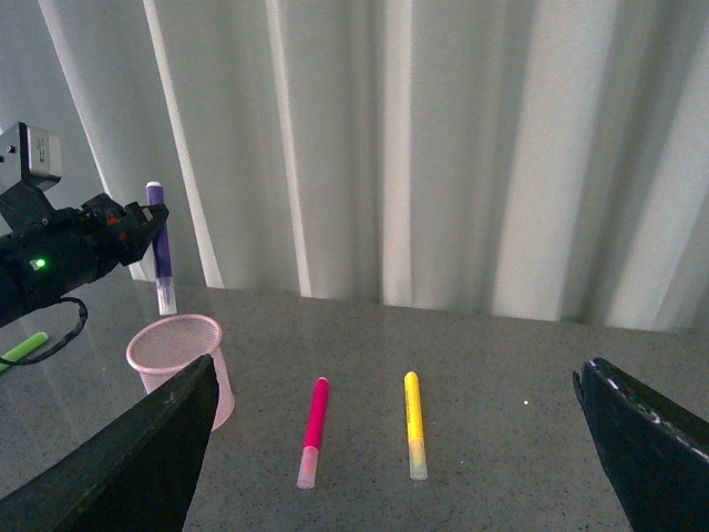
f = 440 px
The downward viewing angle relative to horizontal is 27 deg.
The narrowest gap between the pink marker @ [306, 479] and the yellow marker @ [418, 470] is 85 mm.
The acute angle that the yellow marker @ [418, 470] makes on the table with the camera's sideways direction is 87 deg.
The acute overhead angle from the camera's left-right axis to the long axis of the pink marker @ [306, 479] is 87 deg.
